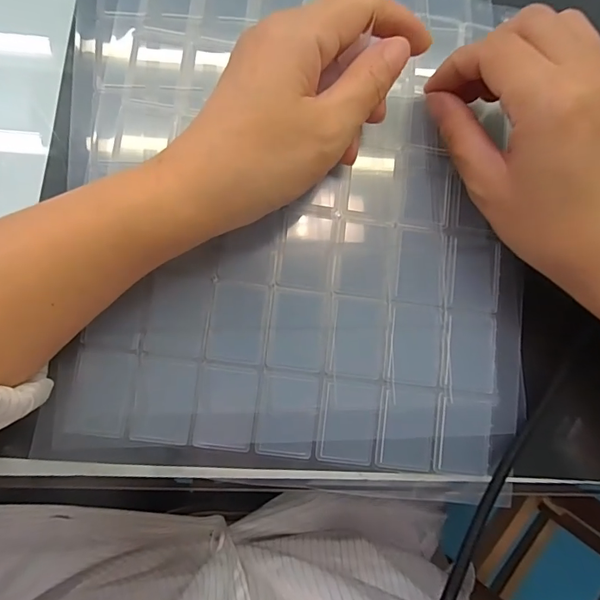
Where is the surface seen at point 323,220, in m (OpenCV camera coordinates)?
(0.012, -0.043, 0.223)

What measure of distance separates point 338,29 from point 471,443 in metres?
0.207

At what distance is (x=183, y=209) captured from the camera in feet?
0.516

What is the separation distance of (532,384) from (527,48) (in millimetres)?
165

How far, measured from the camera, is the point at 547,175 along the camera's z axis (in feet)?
0.595

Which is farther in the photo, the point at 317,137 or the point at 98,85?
the point at 98,85

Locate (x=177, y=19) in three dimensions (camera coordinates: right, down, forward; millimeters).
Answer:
(-68, -154, 216)

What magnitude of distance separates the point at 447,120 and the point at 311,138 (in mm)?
97

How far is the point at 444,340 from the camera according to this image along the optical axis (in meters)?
0.232

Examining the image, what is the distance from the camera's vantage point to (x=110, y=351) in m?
0.204

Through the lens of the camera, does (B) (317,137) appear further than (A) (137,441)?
No

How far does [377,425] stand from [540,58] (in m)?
0.182

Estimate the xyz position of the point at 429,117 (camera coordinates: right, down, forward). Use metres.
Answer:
(0.071, -0.102, 0.233)

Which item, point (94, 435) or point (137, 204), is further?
point (94, 435)

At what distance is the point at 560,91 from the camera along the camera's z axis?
0.171 m

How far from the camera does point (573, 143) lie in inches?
6.77

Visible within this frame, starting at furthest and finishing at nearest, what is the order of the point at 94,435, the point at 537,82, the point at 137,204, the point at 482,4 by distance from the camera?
the point at 482,4
the point at 94,435
the point at 537,82
the point at 137,204

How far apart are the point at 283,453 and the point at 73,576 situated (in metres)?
0.265

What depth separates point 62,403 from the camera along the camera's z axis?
0.199m

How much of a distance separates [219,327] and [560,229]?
16.4 centimetres

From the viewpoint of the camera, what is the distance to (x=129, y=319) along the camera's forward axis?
0.205m

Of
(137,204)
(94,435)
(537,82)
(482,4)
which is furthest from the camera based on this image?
(482,4)

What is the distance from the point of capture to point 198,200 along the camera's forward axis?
15.9cm
